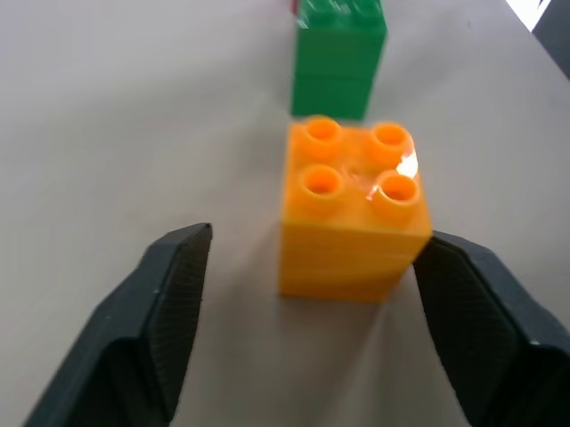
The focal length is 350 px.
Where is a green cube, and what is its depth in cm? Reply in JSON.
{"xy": [338, 56], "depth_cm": 13.2}
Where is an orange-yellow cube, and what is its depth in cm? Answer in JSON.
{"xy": [351, 214], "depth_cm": 7.8}
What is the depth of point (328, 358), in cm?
9.6
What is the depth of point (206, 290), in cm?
10.5
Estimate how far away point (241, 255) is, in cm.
11.2
